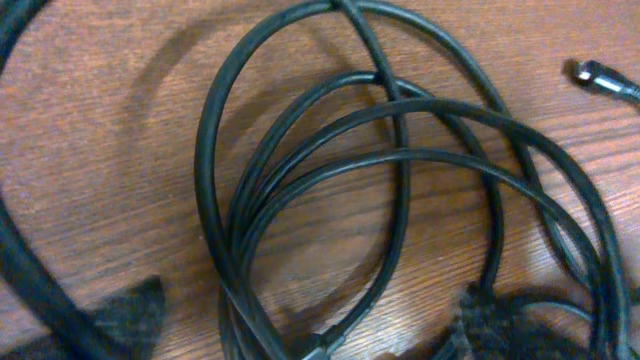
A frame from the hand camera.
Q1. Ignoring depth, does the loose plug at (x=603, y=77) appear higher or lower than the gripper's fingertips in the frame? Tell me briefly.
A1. The loose plug at (x=603, y=77) is higher in the frame.

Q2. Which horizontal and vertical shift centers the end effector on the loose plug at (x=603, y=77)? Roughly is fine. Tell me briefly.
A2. Shift 16 cm right and 4 cm up.

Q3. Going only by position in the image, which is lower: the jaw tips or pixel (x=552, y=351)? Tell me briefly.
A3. In the image, pixel (x=552, y=351) appears lower than the jaw tips.

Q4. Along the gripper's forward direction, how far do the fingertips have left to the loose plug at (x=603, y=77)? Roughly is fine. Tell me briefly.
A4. 12 cm in the pointing direction.

